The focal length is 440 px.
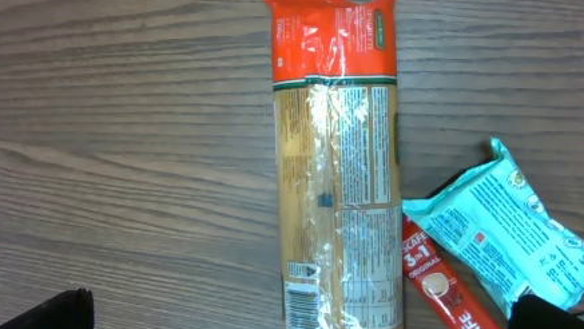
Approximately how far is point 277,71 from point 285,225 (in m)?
0.10

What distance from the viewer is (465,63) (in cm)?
29.4

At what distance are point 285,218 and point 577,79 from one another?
0.22 metres

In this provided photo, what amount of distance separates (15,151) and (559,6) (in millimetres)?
418

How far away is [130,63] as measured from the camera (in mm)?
331

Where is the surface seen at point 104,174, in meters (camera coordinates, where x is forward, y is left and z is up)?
(0.340, 0.145, -0.008)

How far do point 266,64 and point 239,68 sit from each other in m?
0.02

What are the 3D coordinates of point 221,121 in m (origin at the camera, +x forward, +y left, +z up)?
(0.323, 0.052, 0.032)

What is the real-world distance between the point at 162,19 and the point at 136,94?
0.195 feet

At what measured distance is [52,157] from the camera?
34.6 centimetres

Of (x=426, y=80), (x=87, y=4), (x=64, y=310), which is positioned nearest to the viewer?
(x=64, y=310)

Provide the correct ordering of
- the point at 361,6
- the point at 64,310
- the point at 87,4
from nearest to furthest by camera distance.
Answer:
the point at 64,310 → the point at 361,6 → the point at 87,4

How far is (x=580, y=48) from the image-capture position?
0.925ft

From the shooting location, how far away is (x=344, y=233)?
0.28 meters

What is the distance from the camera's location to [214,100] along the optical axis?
32.3 centimetres

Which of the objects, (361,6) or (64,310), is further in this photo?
(361,6)

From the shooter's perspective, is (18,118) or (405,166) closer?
(405,166)

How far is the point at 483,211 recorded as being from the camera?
0.898 ft

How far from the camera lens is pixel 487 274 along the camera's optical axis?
28.0 cm

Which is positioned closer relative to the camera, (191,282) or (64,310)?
(64,310)

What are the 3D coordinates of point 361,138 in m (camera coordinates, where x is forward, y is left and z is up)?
(0.273, -0.044, 0.017)

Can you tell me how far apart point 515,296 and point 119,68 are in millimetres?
325

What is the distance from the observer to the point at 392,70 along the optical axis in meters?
0.28
